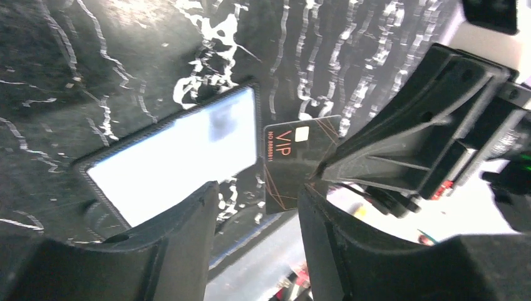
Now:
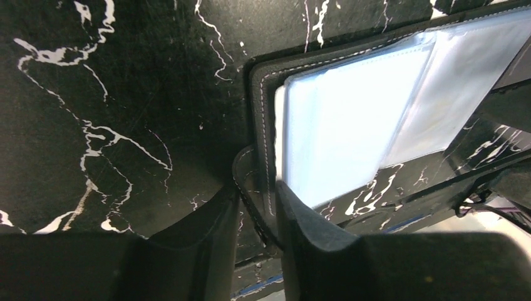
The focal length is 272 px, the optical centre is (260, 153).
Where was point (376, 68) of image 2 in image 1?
[157, 143]
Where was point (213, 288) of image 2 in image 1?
on the gripper
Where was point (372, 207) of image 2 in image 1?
[233, 211]
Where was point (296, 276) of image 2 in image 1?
on the gripper
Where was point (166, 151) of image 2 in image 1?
[34, 218]
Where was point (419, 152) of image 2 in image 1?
[233, 171]
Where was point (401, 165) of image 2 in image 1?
[234, 179]
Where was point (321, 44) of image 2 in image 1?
[117, 139]
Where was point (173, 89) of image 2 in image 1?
[24, 186]
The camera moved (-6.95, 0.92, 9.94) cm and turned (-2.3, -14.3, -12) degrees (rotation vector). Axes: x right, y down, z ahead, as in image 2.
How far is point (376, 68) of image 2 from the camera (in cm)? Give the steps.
Match in image 1: (157, 143)
Lens distortion: small
Without the rotation = (157, 143) rotated by (2.3, 14.3, 12) degrees = (234, 120)
Disparity in x = 234 - 376 = -142 px
Pixels from centre = 234 - 260 = -26 px
Depth = (focal length * move right - pixels from centre * move ahead) / disparity = (272 * (-6.95) - (-26) * 9.94) / (-142) = (-1890.4 - (-258.44)) / (-142) = -1631.96 / (-142) = 11.5 cm
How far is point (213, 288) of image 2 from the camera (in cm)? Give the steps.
Match in image 1: it moves with the camera, so can't triangulate
Depth ~ 7.2 cm
